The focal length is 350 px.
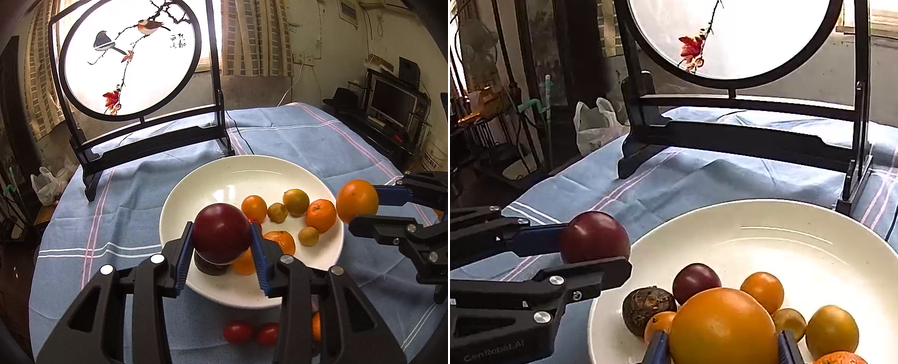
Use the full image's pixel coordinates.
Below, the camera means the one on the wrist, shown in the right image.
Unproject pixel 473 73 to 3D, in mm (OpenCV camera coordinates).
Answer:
(-1828, -1055, 2670)

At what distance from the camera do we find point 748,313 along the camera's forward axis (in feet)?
0.336

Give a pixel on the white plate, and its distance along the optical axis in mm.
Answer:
[834, 234], 294 mm

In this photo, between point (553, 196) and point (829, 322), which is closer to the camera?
point (829, 322)

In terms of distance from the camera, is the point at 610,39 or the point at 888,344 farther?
the point at 610,39

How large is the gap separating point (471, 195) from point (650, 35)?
2.883 m

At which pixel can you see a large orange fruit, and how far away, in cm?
(725,344), 9.6 cm

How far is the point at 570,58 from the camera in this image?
1.510m

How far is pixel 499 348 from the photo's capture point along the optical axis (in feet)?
0.342

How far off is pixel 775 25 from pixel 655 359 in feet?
1.264

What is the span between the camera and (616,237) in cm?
18.9

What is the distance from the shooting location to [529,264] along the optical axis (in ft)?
1.278

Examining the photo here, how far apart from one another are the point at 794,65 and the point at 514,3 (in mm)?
1935

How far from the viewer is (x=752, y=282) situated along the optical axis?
0.247 metres

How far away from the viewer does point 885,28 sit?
0.810 m

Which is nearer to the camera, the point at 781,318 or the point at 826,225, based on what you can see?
the point at 781,318

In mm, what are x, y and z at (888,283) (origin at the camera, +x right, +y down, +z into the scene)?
(170, 75, 229)

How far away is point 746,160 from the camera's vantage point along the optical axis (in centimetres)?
50.4

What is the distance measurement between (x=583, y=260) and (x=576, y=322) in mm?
143
